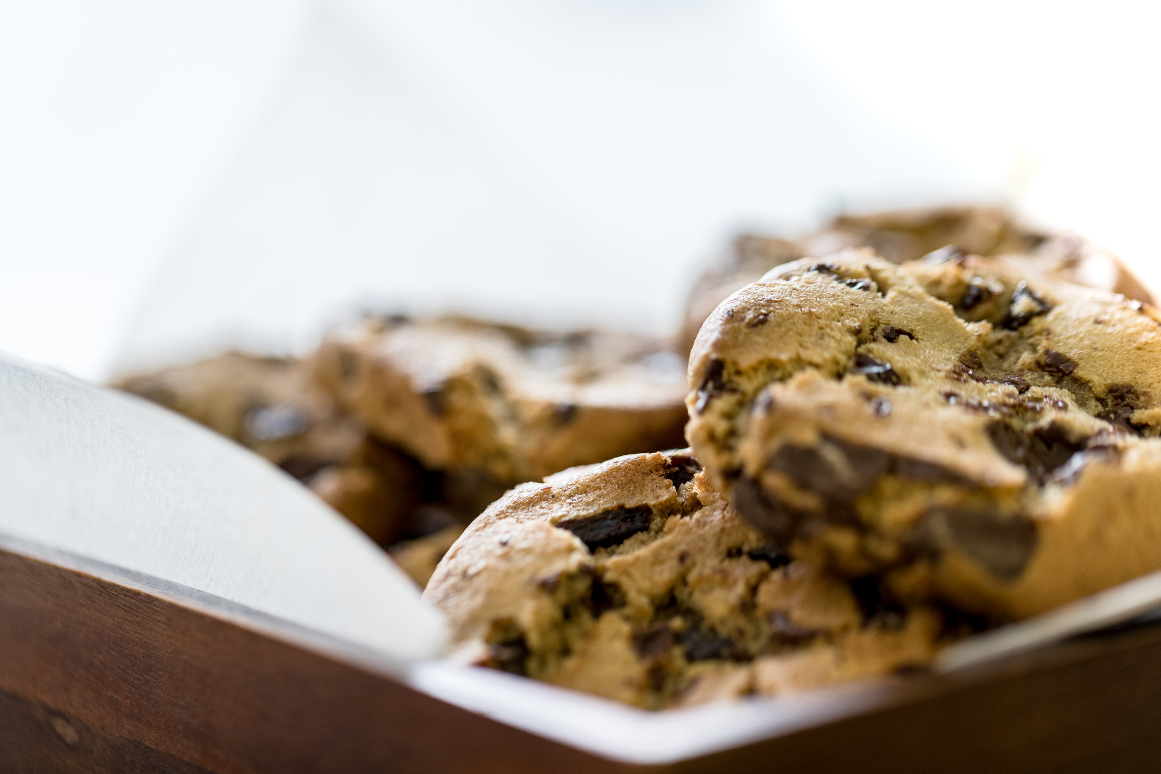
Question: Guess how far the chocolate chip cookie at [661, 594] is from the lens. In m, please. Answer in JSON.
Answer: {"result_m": 0.164}

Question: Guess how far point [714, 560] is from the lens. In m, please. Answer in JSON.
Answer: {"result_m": 0.165}

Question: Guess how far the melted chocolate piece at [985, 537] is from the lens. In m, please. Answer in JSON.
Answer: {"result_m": 0.139}

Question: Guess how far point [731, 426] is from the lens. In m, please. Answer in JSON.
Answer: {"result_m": 0.154}

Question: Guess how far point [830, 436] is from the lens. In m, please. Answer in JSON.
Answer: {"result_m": 0.144}

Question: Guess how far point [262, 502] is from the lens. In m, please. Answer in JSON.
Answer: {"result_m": 0.167}

